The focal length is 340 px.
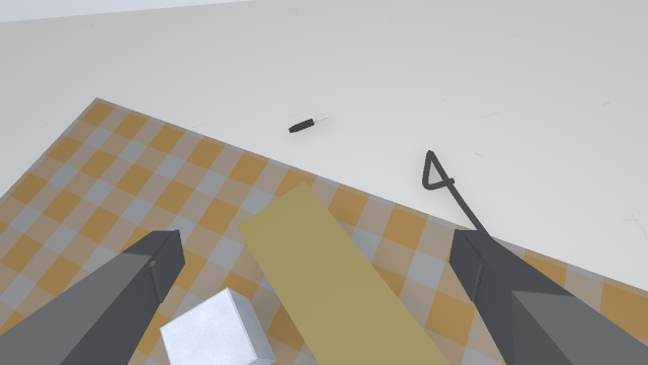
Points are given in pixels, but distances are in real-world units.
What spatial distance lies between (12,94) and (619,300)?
0.674 meters

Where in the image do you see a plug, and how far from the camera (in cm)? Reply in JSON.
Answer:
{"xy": [307, 124], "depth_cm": 34.9}

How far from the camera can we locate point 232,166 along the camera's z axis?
341 mm

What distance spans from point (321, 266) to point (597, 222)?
0.230 meters

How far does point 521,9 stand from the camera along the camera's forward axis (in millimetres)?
399

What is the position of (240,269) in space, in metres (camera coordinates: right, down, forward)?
(-0.071, 0.073, 0.289)

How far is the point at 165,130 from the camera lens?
1.234 ft

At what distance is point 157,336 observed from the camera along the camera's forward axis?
27.1 cm

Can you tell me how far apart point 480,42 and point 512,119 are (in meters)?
0.111

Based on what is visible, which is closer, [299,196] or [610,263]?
[299,196]

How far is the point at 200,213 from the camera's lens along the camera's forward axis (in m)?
0.320

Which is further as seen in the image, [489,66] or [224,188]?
[489,66]

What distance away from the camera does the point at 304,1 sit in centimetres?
45.9

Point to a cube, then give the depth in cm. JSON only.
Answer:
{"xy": [218, 334], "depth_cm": 21.8}

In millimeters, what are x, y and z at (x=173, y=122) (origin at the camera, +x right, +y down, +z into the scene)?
(-169, -68, 382)

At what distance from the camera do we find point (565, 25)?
0.378m

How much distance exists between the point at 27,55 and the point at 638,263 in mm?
729

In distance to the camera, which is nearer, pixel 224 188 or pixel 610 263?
pixel 610 263

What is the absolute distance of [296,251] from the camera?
0.707ft

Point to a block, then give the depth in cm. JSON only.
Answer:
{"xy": [332, 287], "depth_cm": 20.2}
